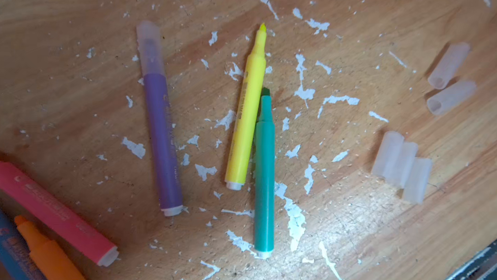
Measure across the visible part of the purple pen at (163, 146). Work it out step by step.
Physical size ≈ 13.6 cm
Edges: (146, 21), (173, 215)
Apparent size = √((173 − 146)² + (215 − 21)²) = 196 px
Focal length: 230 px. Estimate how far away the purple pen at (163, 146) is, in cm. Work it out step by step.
Depth = focal length × physical size ÷ apparent size = 230 × 13.6 ÷ 196 = 16.0 cm
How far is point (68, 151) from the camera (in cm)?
17.5
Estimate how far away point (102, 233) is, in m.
0.177
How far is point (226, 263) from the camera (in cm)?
18.8
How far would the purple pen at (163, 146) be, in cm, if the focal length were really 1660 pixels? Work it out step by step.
Depth = focal length × physical size ÷ apparent size = 1660 × 13.6 ÷ 196 = 115.2 cm
